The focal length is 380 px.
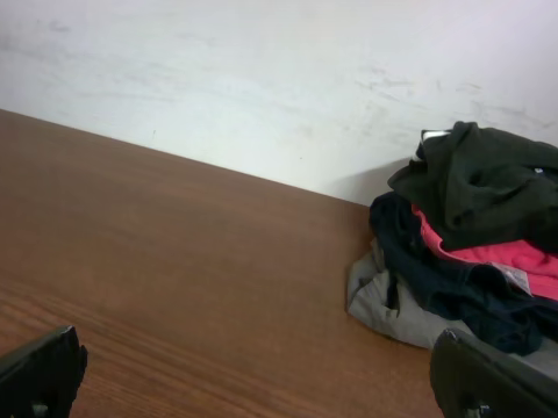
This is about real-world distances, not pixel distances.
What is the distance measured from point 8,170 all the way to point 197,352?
41.1 cm

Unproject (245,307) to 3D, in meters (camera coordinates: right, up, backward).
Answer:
(-0.032, -0.095, -0.363)

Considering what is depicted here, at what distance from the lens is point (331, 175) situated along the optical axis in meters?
0.62

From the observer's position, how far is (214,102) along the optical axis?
2.013 feet

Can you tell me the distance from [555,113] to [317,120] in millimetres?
316

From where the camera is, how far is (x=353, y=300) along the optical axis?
15.15 inches

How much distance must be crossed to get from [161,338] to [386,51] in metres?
0.47

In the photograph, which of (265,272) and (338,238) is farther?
(338,238)

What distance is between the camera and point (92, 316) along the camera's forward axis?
0.31 metres

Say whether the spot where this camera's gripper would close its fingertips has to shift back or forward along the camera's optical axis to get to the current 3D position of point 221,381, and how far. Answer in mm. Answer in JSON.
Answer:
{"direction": "forward", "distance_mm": 190}

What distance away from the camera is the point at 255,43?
562 mm

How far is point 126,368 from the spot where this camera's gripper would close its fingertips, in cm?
22.8

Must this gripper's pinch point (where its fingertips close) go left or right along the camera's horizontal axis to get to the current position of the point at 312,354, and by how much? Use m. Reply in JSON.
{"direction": "right", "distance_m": 0.034}

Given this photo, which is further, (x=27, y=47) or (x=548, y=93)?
(x=27, y=47)

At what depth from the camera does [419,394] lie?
1.025 ft

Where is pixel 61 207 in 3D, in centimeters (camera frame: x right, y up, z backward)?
(-27.0, 0.2, -45.1)

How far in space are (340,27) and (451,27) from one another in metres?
0.14

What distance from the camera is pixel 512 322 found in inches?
13.54

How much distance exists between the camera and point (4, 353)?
26.6 centimetres

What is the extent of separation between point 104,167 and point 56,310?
307 mm

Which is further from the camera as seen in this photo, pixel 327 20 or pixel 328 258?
pixel 327 20

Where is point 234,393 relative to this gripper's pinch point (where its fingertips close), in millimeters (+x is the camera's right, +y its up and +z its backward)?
(-28, -102, -183)

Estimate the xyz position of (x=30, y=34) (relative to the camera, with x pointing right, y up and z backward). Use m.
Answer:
(-0.438, 0.309, -0.634)

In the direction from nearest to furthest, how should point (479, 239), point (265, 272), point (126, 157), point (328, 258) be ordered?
point (479, 239)
point (265, 272)
point (328, 258)
point (126, 157)

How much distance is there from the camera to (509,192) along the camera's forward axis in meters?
0.36

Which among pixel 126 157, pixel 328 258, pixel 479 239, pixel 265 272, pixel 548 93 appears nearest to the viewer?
pixel 479 239

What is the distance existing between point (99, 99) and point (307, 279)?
50.6 cm
